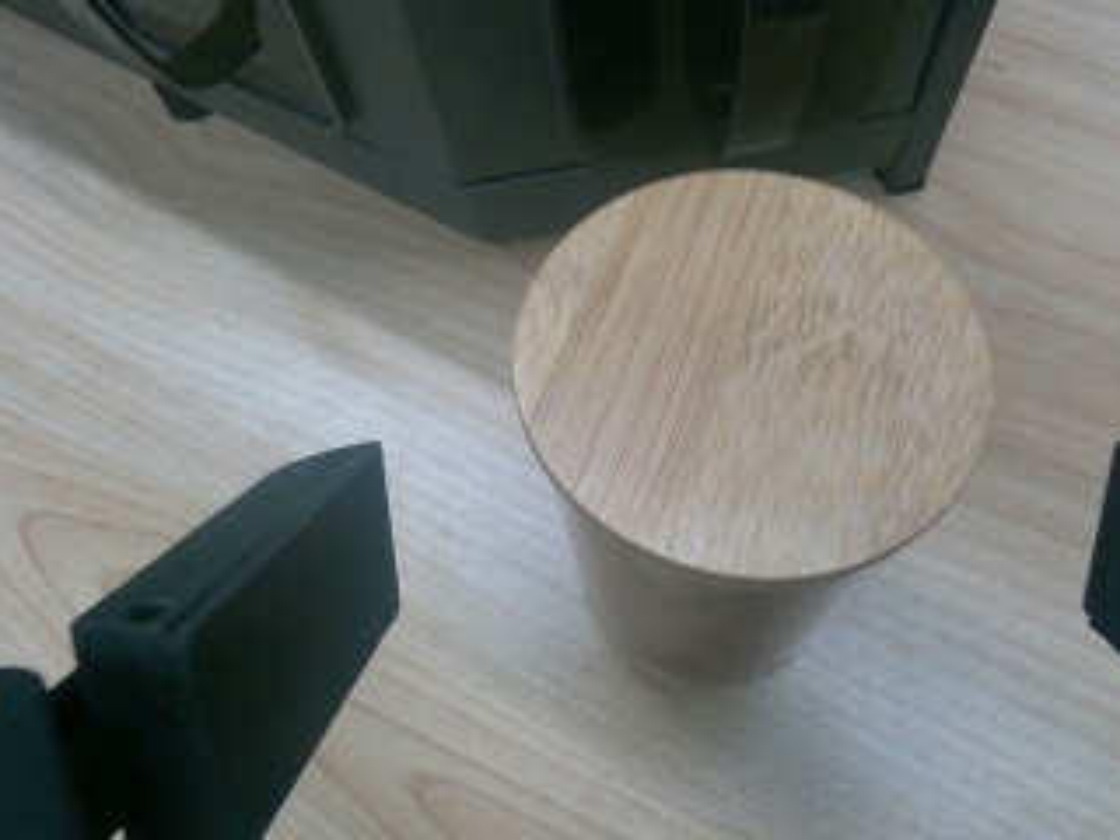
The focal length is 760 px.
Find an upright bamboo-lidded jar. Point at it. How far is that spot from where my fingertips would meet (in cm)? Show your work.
Where the fingertips would meet: at (733, 464), depth ≈ 11.2 cm
Upright bamboo-lidded jar: at (750, 376), depth ≈ 9.8 cm
Ahead = object depth - fingertip depth = 9.8 - 11.2 = -1.4 cm
Right of the fingertips ≈ 0.1 cm
Down from the fingertips ≈ -1.2 cm
Straight-line distance = √(ahead² + right² + down²) = √((-1.4)² + 0.1² + (-1.2)²) = 1.8 cm
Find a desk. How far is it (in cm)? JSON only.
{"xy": [197, 330], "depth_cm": 19.6}
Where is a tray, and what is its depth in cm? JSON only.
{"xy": [460, 106], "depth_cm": 16.6}
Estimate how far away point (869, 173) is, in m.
0.230
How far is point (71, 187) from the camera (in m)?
0.218
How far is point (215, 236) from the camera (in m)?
0.211
